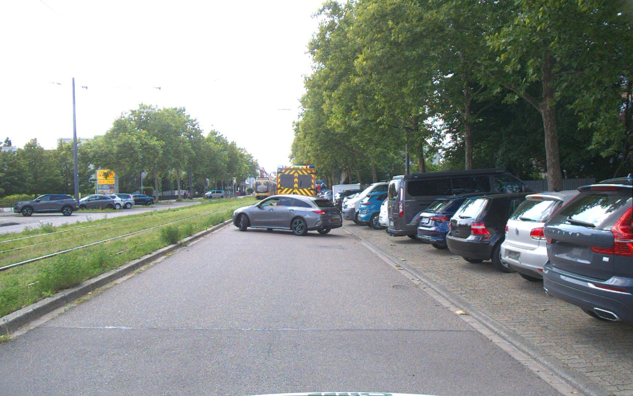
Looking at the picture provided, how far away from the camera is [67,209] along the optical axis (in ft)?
131

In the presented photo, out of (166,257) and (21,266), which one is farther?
(166,257)

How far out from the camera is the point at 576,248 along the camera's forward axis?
218 inches

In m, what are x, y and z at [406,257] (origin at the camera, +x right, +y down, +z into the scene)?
(2.06, 1.45, 12.95)

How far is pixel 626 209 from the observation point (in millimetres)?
4938

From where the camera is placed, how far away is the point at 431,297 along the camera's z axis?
816 centimetres

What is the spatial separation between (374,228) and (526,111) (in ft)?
34.9

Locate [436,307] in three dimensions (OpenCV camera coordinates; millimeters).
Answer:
(1613, 1506, 7497)

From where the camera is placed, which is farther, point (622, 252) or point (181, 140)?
point (181, 140)

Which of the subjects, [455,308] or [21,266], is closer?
[455,308]

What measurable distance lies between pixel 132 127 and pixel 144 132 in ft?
4.64

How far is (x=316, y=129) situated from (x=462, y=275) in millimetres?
48461

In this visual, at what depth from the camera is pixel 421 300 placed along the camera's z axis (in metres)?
7.86

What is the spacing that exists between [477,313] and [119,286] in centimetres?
552

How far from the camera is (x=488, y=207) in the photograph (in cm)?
1024

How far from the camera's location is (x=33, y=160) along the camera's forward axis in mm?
53411

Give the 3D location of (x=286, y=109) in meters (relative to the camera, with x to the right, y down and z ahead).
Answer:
(-3.19, -7.32, 47.66)

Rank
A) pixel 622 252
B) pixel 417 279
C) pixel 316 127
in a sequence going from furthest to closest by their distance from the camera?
pixel 316 127 > pixel 417 279 > pixel 622 252

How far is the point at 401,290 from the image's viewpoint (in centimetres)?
879

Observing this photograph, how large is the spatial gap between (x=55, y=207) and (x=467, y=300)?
3858 centimetres

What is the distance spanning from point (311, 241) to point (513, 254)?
9.34 meters

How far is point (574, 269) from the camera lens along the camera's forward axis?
5.63 metres

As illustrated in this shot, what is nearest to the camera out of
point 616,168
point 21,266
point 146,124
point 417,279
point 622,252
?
point 622,252
